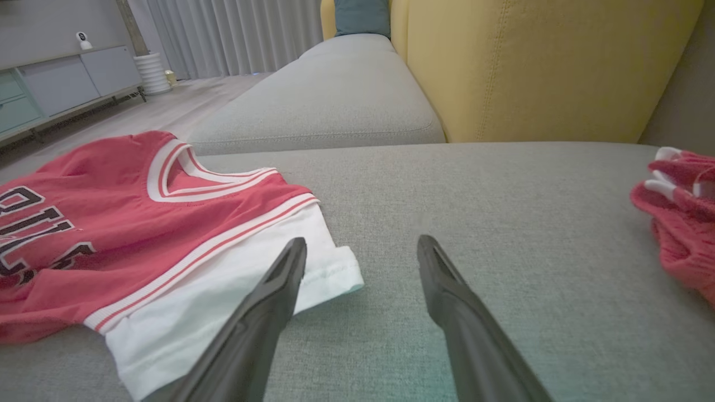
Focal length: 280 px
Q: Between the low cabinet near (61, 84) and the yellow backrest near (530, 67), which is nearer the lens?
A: yellow backrest
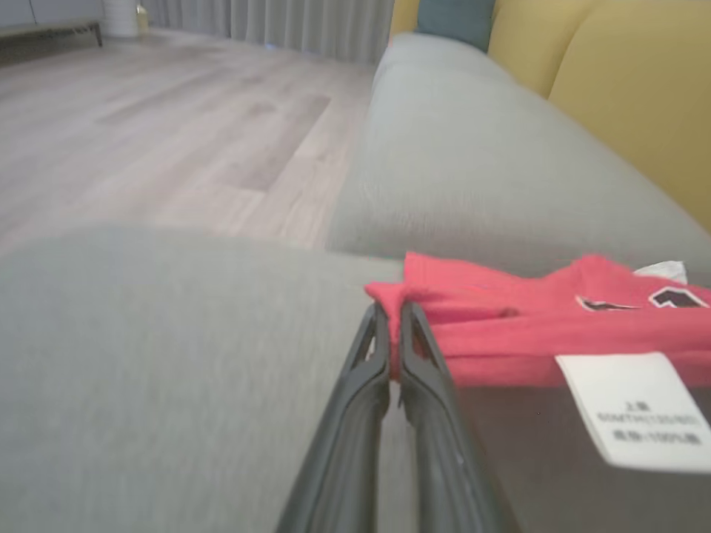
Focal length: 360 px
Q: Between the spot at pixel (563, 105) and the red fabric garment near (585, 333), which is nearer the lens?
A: red fabric garment near (585, 333)
